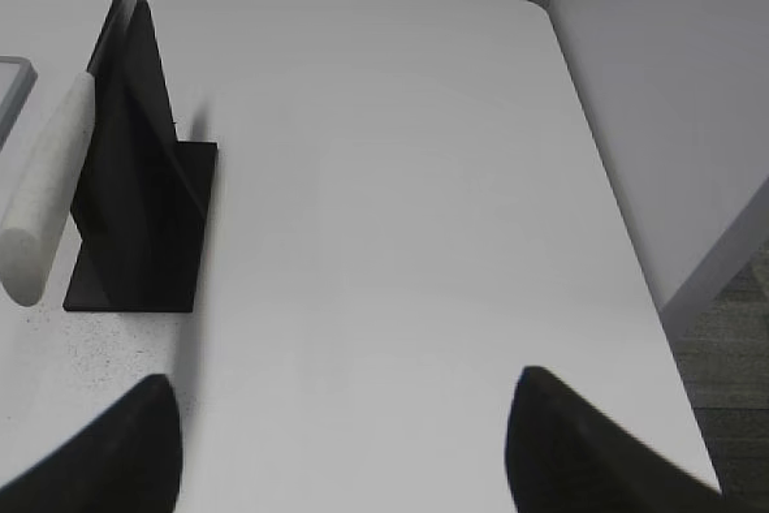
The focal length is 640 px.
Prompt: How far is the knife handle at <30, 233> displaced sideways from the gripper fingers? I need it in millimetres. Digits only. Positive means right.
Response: -119

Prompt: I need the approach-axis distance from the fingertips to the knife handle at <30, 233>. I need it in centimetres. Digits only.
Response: 13.5

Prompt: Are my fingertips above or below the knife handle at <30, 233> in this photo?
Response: below

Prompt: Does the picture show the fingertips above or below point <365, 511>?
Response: above

